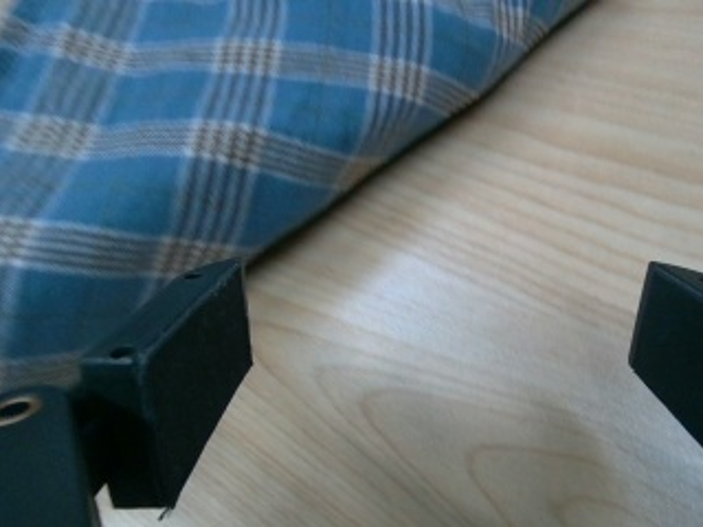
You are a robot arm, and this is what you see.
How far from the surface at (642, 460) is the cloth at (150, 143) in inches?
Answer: about 5.5 inches
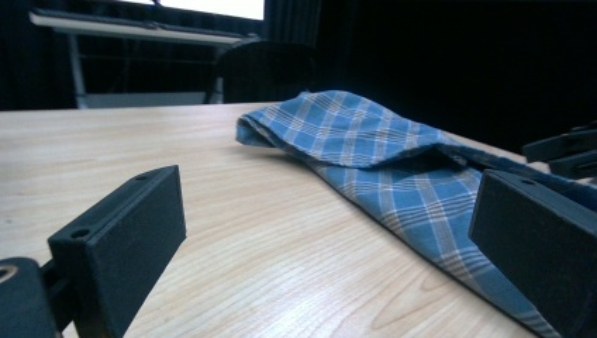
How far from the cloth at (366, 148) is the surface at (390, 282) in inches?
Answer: about 6.3 inches
